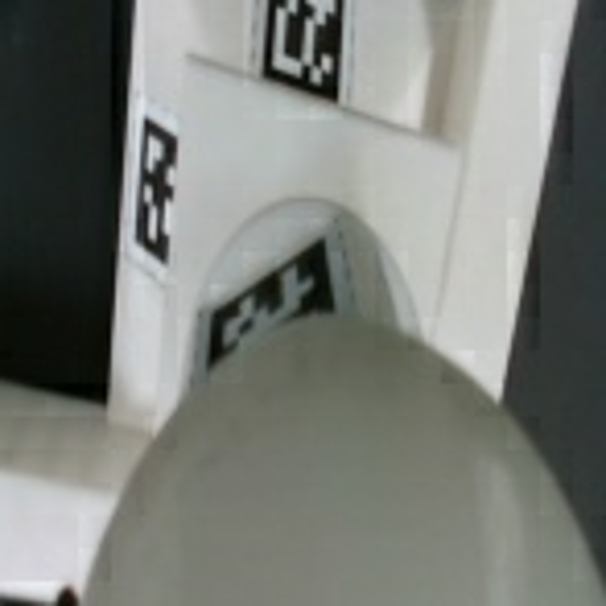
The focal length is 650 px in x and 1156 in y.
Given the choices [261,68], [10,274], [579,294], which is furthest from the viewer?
[579,294]

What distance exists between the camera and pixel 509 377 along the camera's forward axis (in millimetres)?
215

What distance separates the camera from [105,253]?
19.0cm

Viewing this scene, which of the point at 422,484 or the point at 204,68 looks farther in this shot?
the point at 204,68

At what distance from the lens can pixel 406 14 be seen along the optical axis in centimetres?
17.7

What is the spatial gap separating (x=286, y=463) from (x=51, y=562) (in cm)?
12.3

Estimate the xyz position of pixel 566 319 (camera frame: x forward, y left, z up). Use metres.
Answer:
(0.214, -0.085, -0.003)

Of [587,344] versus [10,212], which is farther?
[587,344]

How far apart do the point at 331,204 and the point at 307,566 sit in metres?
0.071

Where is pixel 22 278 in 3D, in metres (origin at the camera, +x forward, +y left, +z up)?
(0.188, 0.082, 0.004)

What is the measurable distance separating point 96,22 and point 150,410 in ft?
0.207

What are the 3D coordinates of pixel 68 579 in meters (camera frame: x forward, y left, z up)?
(0.170, 0.062, -0.041)

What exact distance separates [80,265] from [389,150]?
0.102 metres

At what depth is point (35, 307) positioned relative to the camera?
19.0 centimetres

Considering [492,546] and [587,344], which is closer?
[492,546]

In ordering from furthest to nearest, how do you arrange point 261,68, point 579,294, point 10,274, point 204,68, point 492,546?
point 579,294
point 10,274
point 261,68
point 204,68
point 492,546

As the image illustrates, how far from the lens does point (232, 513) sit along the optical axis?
0.067 metres

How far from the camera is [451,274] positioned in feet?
0.570

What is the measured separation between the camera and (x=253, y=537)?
0.066 m

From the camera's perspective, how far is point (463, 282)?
0.174 meters

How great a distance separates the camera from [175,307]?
13.2 cm

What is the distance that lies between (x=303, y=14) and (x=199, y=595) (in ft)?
0.400

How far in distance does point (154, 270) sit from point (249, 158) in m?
0.062
